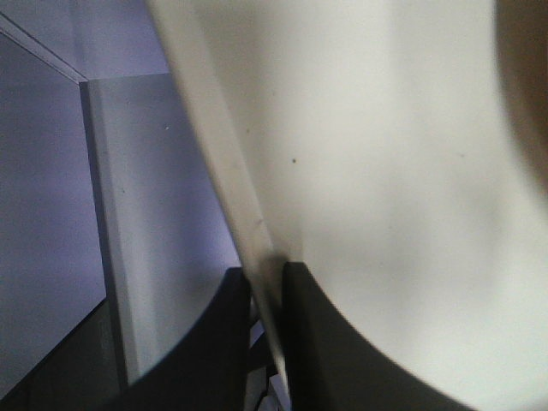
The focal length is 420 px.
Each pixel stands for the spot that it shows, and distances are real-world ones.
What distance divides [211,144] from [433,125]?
7.0 centimetres

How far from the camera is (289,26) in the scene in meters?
0.123

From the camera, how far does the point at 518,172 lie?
14.1cm

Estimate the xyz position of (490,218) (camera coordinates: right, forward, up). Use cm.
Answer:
(7.6, 14.1, -1.1)

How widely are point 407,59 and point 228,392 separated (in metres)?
0.109

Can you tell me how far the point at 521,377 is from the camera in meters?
0.152

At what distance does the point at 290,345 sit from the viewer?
101 millimetres

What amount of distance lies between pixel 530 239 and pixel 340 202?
6.9 cm

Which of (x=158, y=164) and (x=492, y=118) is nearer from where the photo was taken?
(x=492, y=118)

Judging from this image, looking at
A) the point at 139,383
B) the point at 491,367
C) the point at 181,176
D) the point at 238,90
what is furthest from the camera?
the point at 181,176

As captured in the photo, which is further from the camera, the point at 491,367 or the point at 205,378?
the point at 491,367

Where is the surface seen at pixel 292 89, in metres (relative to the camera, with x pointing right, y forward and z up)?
(0.009, 0.127, 0.029)

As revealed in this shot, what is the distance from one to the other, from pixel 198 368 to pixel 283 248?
6.4 cm

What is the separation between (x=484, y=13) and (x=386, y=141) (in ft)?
0.162

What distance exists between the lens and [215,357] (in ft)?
0.236

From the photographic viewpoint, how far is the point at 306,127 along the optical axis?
0.424 feet

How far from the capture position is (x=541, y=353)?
15.0 cm

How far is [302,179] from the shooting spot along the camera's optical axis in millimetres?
130

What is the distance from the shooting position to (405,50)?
130 millimetres

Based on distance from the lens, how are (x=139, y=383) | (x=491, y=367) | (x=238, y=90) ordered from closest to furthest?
1. (x=139, y=383)
2. (x=238, y=90)
3. (x=491, y=367)

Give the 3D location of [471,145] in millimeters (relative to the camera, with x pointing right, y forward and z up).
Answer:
(67, 137, 13)

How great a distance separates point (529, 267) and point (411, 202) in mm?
50

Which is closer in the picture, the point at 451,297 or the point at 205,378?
the point at 205,378
